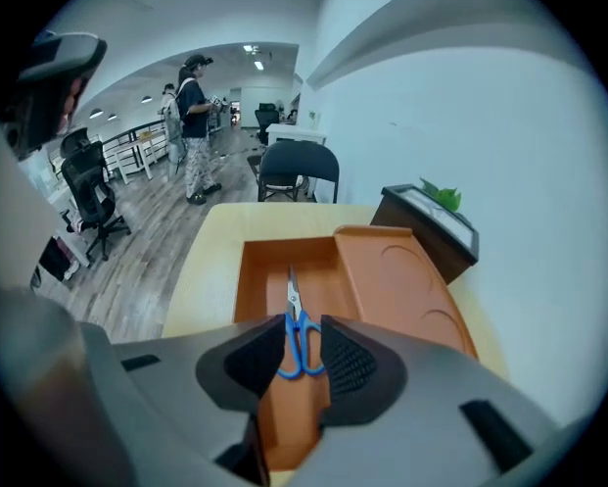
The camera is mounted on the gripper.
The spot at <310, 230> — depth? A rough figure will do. approx. 32 cm
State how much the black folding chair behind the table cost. The photo can't show what the chair cost, so I can't tell.
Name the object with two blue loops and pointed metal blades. It is a pair of scissors.
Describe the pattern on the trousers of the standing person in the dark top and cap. The trousers have a mottled, camouflage-like pattern in light and dark greys.
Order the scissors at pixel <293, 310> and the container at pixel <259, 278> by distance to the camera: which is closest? the scissors
